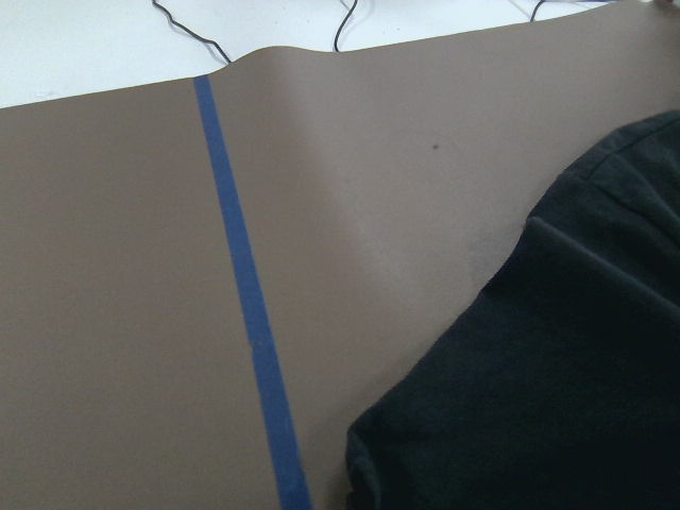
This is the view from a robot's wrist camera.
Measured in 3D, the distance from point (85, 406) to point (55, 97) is 43cm.
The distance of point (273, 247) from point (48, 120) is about 18cm.
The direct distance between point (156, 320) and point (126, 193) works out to 9cm.
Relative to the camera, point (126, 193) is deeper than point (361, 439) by 9cm.
